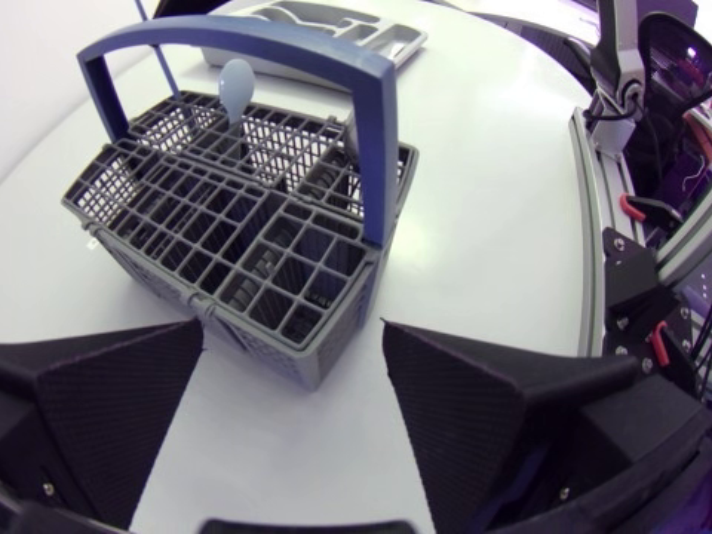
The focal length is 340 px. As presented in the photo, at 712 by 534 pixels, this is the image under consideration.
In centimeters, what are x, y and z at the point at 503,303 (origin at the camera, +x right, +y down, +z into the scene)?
(13.6, 3.4, 28.6)

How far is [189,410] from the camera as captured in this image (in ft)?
0.729

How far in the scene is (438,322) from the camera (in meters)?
0.275

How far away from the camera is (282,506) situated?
0.194m

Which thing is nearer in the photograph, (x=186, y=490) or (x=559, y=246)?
(x=186, y=490)

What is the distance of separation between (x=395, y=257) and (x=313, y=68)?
8.60 inches

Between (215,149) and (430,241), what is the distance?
20.8 centimetres

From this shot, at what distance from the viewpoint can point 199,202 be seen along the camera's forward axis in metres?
0.183

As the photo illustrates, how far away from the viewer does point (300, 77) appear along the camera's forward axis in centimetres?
43.8

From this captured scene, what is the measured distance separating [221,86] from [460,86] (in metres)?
0.425

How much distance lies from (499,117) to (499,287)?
28.6cm

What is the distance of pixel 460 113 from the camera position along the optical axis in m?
0.432

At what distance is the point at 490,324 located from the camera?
0.905 feet

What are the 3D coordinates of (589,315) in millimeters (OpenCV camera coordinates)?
(228, 50, 267)

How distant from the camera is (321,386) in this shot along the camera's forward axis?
24.3 cm

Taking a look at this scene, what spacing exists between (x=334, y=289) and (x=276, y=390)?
121 millimetres

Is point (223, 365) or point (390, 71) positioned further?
point (223, 365)

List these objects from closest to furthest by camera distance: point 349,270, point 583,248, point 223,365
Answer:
point 349,270 < point 223,365 < point 583,248

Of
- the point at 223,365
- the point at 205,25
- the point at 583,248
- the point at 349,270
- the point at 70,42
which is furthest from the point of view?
the point at 70,42

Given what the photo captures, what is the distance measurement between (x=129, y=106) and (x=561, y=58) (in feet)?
5.045

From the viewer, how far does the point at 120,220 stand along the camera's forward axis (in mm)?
170

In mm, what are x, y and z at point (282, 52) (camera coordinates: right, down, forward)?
(-23, -75, 98)

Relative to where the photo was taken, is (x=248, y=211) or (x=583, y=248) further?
(x=583, y=248)
